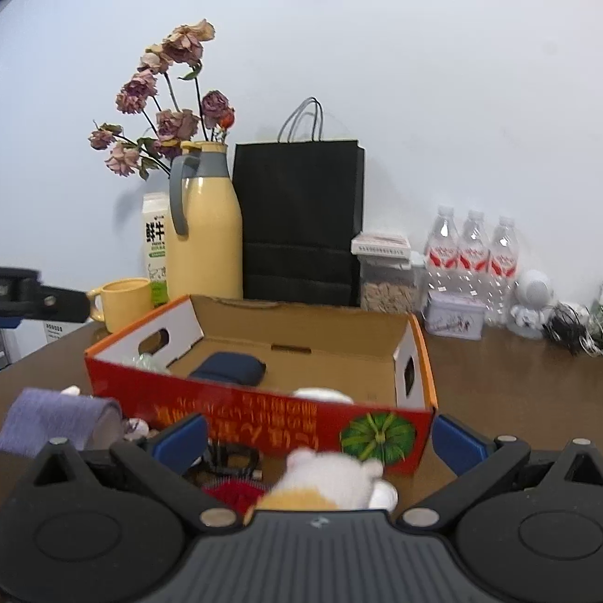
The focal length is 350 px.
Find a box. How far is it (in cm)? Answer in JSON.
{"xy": [450, 315], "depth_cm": 56.7}
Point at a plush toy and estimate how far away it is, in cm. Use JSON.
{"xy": [316, 480], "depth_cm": 18.3}
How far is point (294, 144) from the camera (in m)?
0.562
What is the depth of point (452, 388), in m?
0.411
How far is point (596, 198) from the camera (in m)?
0.522
